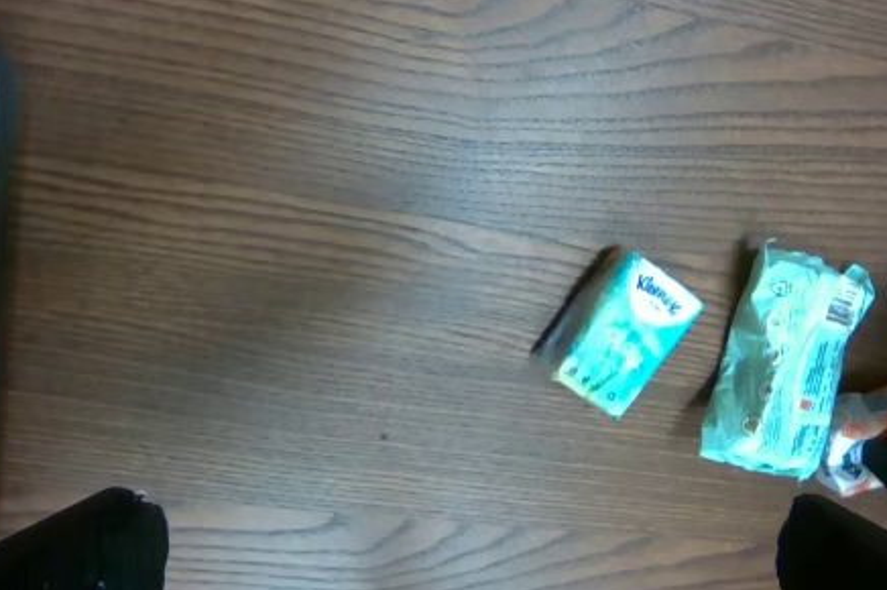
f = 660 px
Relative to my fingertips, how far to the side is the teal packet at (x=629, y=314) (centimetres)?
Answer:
It comes to 8.0 cm right.
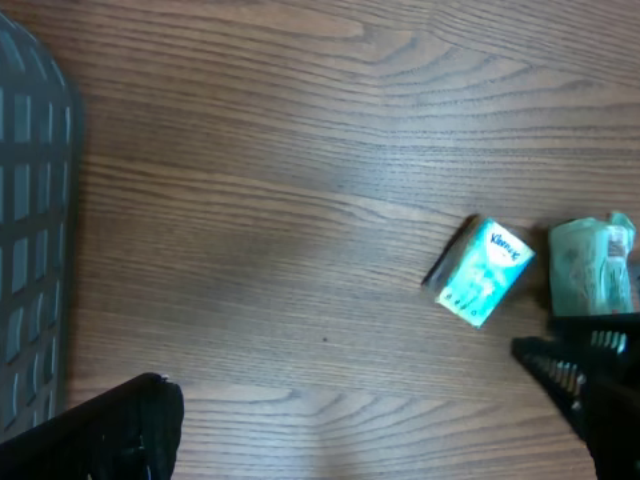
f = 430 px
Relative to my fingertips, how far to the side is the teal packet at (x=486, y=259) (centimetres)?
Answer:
It comes to 8.0 cm right.
